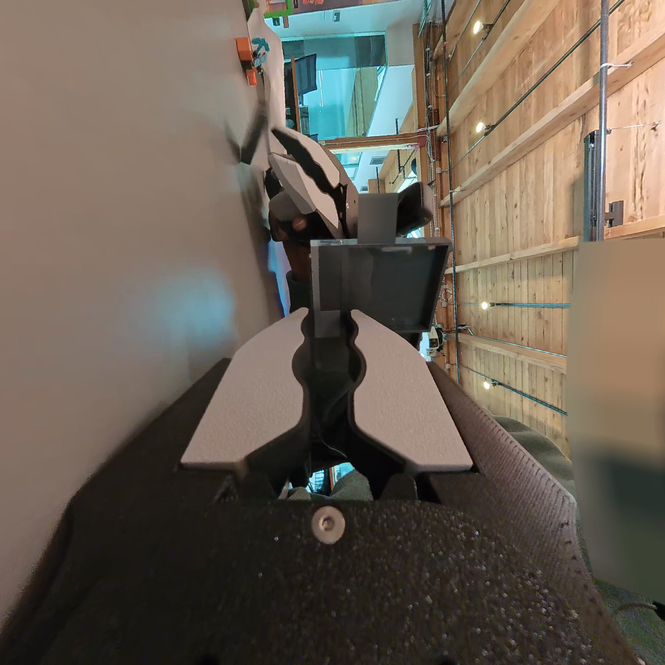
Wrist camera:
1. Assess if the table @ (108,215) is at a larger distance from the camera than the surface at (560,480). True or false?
false
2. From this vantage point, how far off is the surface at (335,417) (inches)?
The depth is 15.0 in.
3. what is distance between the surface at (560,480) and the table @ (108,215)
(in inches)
Looks like 16.0 in.
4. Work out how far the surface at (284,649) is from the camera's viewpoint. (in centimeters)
It's about 3.7 cm away.
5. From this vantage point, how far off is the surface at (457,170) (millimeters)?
4951 mm, roughly.
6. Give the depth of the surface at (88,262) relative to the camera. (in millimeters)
It's 68 mm away.
